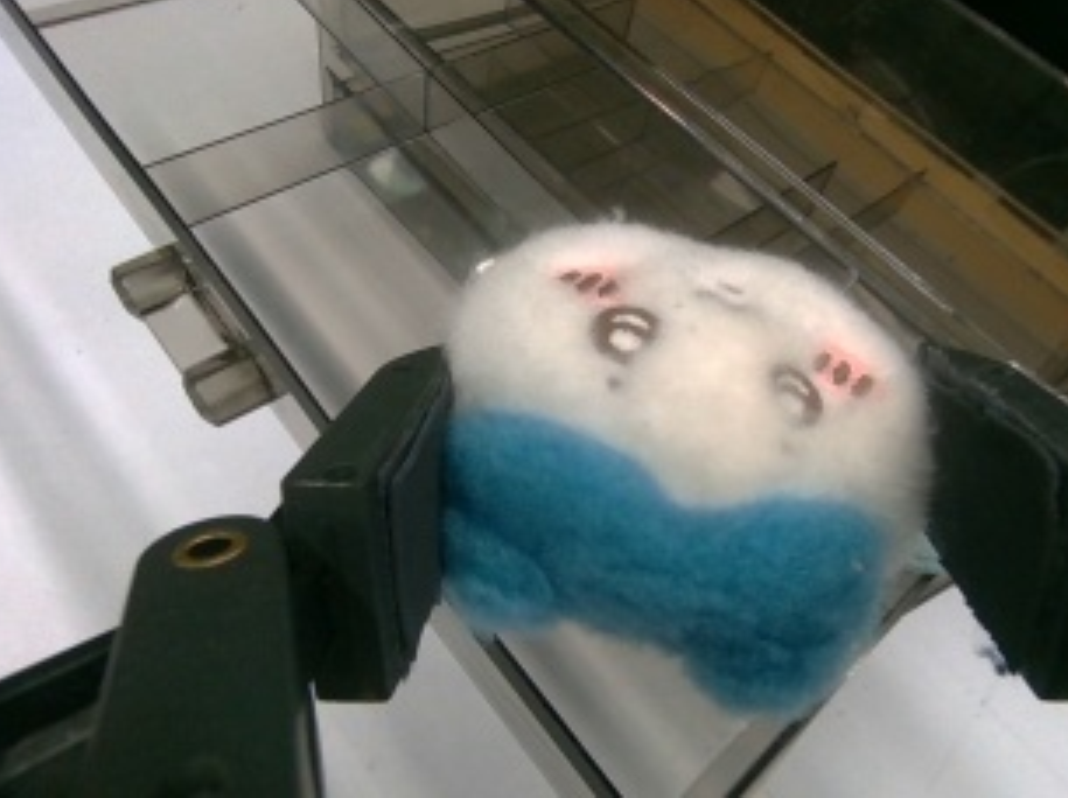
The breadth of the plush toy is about 5.7 centimetres.
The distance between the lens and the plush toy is 7.6 centimetres.
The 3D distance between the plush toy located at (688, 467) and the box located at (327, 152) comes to 13.0 centimetres.
